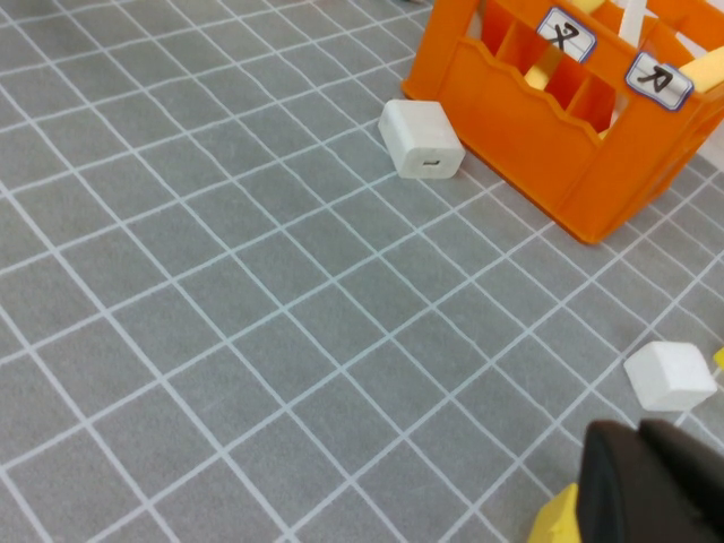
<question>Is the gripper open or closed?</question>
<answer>It is not possible to tell, as only a dark, blurred part is visible at the lower right edge.</answer>
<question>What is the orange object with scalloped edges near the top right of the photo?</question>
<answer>An orange container with compartments</answer>
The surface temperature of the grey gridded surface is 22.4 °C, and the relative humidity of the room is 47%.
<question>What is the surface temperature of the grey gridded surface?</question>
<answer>The surface temperature of the grey gridded surface is 22.4 °C.</answer>
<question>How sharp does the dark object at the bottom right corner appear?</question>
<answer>The dark object at the bottom right corner appears blurred and out of focus.</answer>
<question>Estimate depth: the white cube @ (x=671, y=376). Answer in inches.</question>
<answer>15.6</answer>
